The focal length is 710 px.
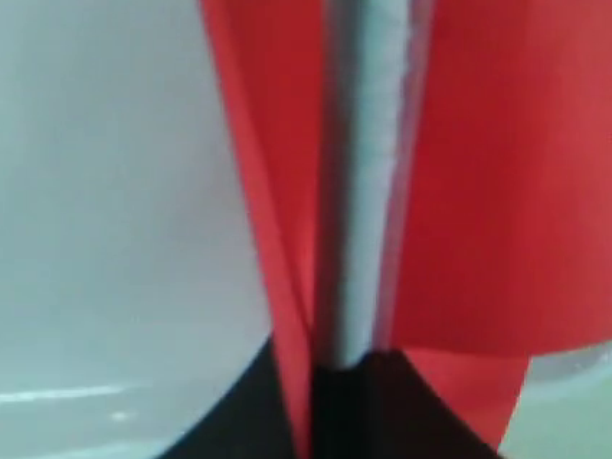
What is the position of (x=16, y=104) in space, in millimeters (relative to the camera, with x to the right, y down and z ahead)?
(-54, -24, 133)

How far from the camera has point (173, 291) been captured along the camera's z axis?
0.530 ft

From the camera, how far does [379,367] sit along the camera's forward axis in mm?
96

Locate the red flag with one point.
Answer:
(545, 125)

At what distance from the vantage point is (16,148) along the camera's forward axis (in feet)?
0.451

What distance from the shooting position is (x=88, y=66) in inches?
5.19

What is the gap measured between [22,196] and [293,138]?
0.182ft

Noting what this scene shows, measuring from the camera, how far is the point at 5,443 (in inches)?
6.87

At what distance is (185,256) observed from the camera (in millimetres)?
158

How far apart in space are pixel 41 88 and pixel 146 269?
0.046 meters

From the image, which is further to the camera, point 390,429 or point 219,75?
point 219,75

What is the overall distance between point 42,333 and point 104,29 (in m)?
0.071

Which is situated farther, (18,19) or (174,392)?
(174,392)

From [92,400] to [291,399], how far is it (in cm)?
10.1

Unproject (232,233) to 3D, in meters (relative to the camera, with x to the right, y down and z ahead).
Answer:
(-0.016, 0.001, 0.157)

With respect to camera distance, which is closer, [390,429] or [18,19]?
[390,429]

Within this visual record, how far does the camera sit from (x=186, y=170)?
147mm

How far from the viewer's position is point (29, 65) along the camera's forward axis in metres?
0.130
